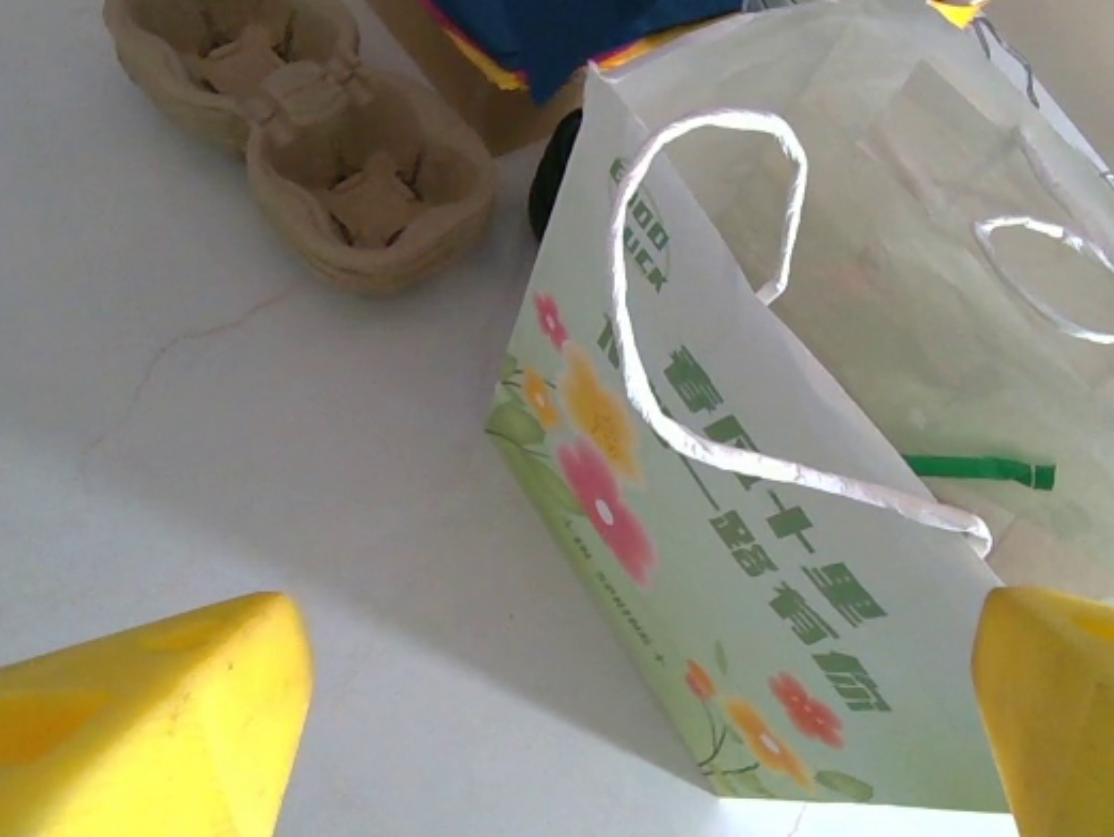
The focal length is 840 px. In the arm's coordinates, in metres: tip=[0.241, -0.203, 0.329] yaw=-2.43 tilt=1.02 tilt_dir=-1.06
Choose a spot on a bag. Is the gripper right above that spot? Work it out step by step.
Bag: at (797, 517)
Where the gripper would land: (416, 774)
Gap right in the image ≈ 0.074 m
Gap up in the image ≈ 0.050 m
Image right, in the arm's axes = (cos(yaw), sin(yaw)) = (cos(-2.43), sin(-2.43)) = (-0.757, -0.653)
Image up, in the arm's axes = (-sin(yaw), cos(yaw)) = (0.653, -0.757)
Move = gap right * image right + gap up * image up = 0.074 * (-0.757, -0.653) + 0.050 * (0.653, -0.757) = (-0.023, -0.086) m
New position = tip + move = (0.241, -0.203) + (-0.023, -0.086) = (0.218, -0.289) m
Distance to move = sqrt((-0.023)^2 + (-0.086)^2) = 0.089 m
Lined up (within 0.02 m)? 0.089 >= 0.02, so no
